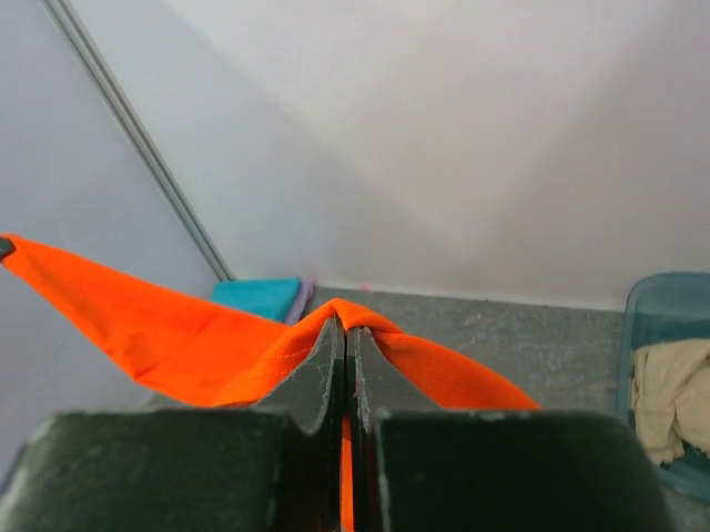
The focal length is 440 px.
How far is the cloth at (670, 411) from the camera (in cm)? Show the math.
Real span ~ 16.6 cm
Edge pixels: (670, 343), (670, 461)
Apparent span = 461 - 343 = 118 px
Distance from the camera = focal length * real span / apparent span = 440 * 16.6 / 118 = 61.9 cm
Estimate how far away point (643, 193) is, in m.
0.624
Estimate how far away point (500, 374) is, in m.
0.731
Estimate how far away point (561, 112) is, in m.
0.593
